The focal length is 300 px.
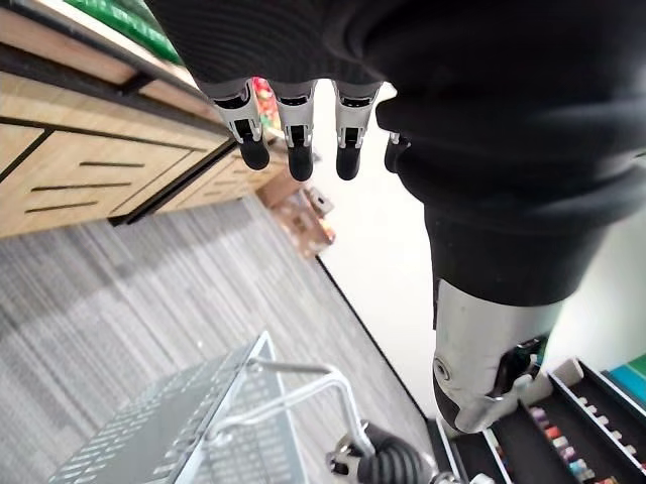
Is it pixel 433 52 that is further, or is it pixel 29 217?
pixel 29 217

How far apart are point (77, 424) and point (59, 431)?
1.51 inches

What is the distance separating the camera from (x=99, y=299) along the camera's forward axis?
0.906 metres

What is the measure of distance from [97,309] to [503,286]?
109.8 centimetres

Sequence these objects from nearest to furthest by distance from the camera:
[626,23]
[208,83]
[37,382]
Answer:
[626,23] < [208,83] < [37,382]

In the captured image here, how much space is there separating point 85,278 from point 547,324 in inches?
44.80

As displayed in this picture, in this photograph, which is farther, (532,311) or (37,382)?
(37,382)

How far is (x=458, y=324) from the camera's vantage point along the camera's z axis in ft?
0.307

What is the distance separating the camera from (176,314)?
111.5 centimetres

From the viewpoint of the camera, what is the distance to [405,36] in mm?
53

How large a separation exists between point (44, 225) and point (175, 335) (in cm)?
49.5

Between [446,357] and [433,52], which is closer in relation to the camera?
[433,52]

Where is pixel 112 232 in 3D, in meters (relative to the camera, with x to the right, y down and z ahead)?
(-0.765, -0.065, 1.069)

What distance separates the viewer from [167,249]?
4.099 feet

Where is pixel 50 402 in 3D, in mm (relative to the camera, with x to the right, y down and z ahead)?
(-633, 342, 683)

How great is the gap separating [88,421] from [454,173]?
39.20 inches

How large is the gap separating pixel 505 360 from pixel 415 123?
7.6cm

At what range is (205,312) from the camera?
49.10 inches

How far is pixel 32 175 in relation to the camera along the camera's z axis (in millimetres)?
609

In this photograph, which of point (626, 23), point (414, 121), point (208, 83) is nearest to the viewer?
point (626, 23)

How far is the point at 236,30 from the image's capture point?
2.80 inches

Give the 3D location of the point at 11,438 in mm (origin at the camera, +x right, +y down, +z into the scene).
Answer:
(-635, 370, 589)

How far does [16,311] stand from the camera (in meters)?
0.716
